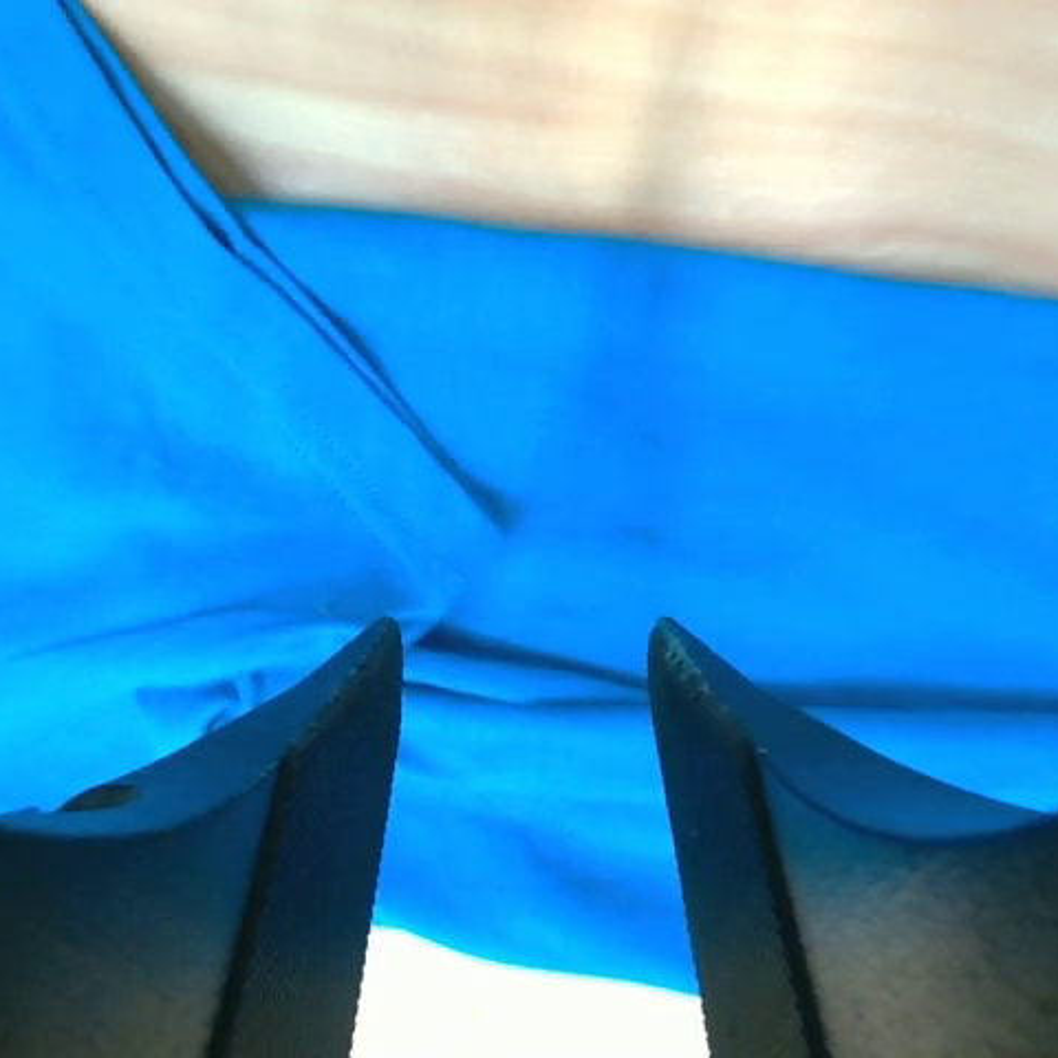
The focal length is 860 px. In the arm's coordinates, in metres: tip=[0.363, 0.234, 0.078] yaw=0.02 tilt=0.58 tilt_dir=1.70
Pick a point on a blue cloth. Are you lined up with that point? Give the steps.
Blue cloth: pixel (168, 430)
Going straight down, the gripper lands at: (546, 541)
Error right in the image ≈ -0.088 m
Error up in the image ≈ 0.027 m
Image right, in the arm's axes = (cos(yaw), sin(yaw)) = (cos(0.02), sin(0.02)) = (1.000, 0.020)
Image up, in the arm's axes = (-sin(yaw), cos(yaw)) = (-0.020, 1.000)
Move = error right × image right + error up × image up = -0.088 × (1.000, 0.020) + 0.027 × (-0.020, 1.000) = (-0.089, 0.025) m
New position = tip + move = (0.363, 0.234) + (-0.089, 0.025) = (0.274, 0.259) m
Distance to move = √((-0.089)² + 0.025²) = 0.092 m
Lined up (within 0.02 m)? 0.092 ≥ 0.02, so no
